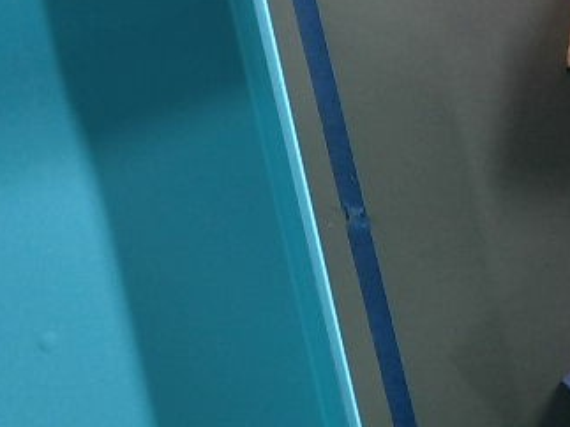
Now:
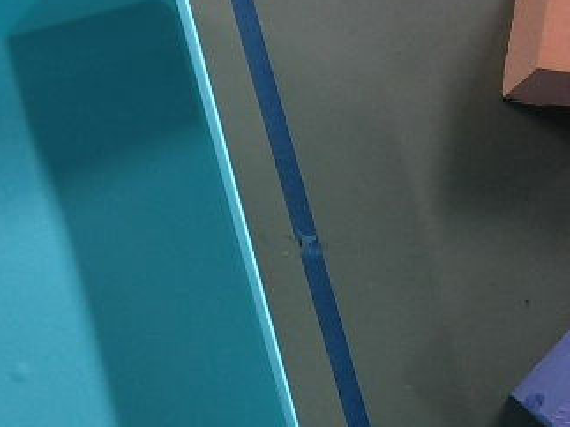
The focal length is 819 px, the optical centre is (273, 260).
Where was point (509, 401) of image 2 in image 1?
[559, 388]
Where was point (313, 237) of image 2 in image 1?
[360, 209]
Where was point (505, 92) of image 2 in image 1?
out of view
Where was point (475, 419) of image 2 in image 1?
[523, 405]
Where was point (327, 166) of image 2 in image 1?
[378, 135]
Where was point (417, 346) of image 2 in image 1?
[465, 328]
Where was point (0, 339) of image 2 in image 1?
[27, 307]
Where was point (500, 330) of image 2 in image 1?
[553, 314]
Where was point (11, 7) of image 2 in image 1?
out of view
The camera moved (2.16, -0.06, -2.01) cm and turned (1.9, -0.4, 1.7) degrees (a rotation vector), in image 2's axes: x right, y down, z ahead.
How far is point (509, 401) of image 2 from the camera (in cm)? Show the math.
Same point in image 1: (559, 388)
Lens distortion: small
Without the rotation = (559, 388) rotated by (-1.9, 0.4, -1.7) degrees = (571, 408)
Shift in x = 571 − 509 = 62 px
Pixels from centre = 571 − 273 = 298 px
Depth = (focal length × move right − pixels from centre × move ahead) ÷ shift = (819 × 2.16 − 298 × (-2.01)) ÷ 62 = (1769.04 − (-598.98)) ÷ 62 = 2368.02 ÷ 62 = 38.2 cm
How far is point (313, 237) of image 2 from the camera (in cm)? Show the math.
Same point in image 1: (360, 209)
Lens distortion: small
Without the rotation = (360, 209) rotated by (-1.9, 0.4, -1.7) degrees = (364, 234)
Shift in x = 364 − 313 = 51 px
Pixels from centre = 364 − 273 = 91 px
Depth = (focal length × move right − pixels from centre × move ahead) ÷ shift = (819 × 2.16 − 91 × (-2.01)) ÷ 51 = (1769.04 − (-182.91)) ÷ 51 = 1951.95 ÷ 51 = 38.3 cm
